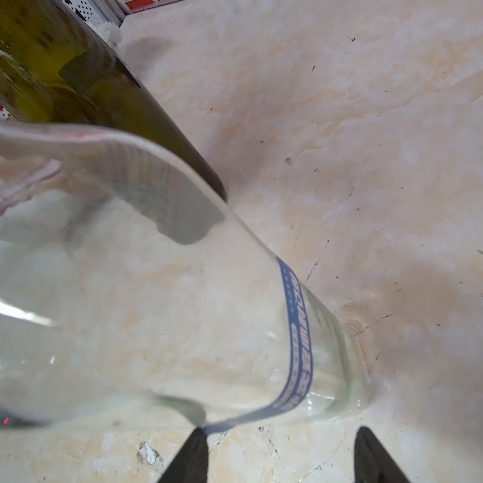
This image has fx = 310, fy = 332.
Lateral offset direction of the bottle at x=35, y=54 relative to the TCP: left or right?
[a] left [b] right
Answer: a
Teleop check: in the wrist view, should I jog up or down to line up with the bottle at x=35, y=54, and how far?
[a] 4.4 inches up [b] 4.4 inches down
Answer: a
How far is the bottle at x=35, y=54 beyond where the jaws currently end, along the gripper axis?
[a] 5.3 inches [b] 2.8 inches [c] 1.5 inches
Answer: a
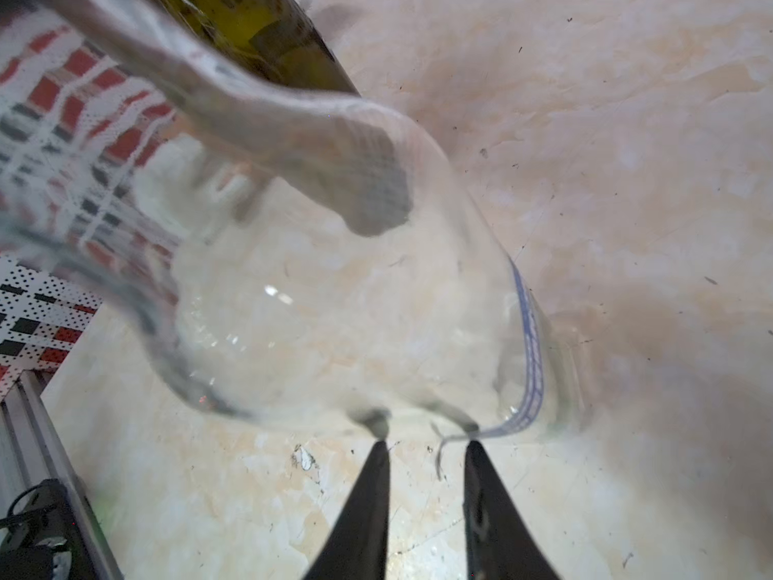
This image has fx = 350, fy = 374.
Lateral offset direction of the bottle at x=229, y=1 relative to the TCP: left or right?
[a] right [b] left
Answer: b
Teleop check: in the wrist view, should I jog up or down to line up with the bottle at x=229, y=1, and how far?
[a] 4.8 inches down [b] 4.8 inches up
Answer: b
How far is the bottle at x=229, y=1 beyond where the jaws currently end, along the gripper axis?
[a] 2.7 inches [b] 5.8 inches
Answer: b
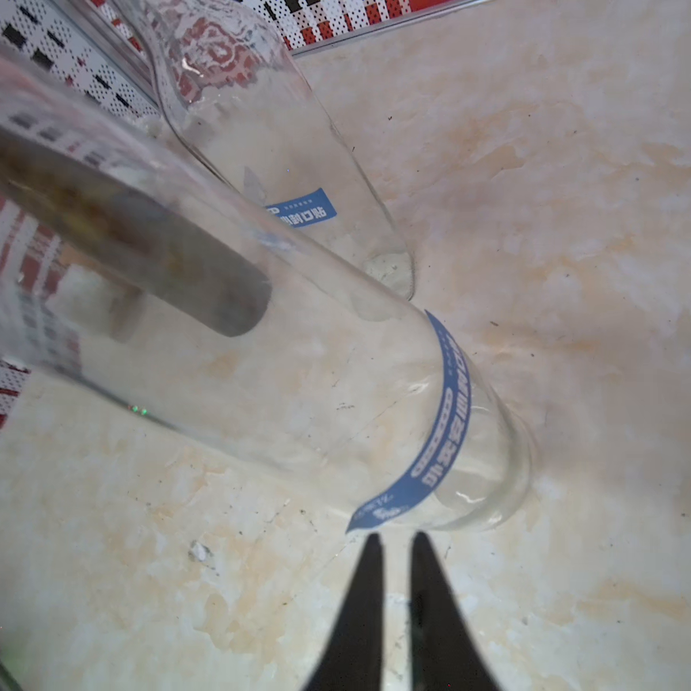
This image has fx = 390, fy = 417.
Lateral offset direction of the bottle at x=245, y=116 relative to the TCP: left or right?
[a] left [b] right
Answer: a
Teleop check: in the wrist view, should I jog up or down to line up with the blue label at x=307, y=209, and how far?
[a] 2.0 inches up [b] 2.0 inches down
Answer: a
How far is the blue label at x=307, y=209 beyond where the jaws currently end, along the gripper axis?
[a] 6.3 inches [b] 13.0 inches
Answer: a
